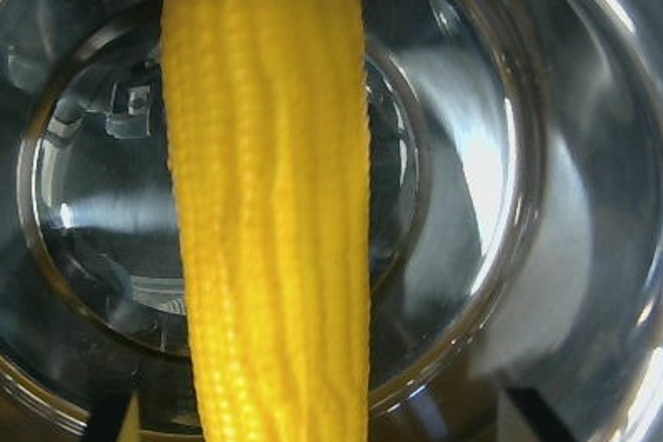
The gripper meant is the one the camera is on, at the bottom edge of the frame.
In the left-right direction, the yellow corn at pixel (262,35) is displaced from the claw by 11 mm left.
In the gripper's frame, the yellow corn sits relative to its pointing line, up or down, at 81 mm up.
